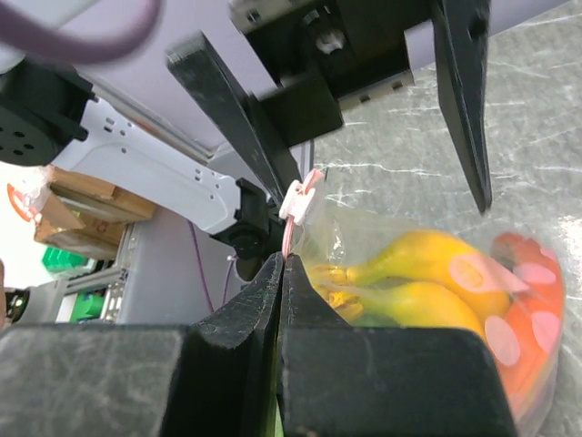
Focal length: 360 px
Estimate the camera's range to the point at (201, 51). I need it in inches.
6.0 in

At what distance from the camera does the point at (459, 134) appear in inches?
6.7 in

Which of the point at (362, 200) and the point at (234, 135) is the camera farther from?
The point at (362, 200)

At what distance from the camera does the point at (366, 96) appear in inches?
8.4 in

